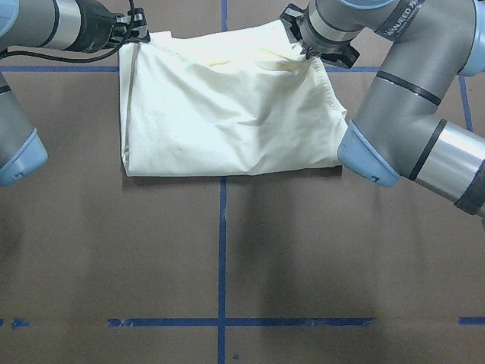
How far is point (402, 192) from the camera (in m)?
0.824
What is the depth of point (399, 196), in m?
0.824
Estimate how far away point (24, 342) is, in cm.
74.2
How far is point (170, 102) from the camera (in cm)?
84.0
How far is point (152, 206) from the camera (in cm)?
81.9
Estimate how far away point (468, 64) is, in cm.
56.2
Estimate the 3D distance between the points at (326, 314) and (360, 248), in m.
0.108
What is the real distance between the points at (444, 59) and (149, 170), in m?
0.457
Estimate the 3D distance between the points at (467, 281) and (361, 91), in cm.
33.3
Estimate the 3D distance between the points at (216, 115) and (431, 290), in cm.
41.3
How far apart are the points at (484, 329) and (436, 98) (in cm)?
39.6
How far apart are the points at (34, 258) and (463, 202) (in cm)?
59.2
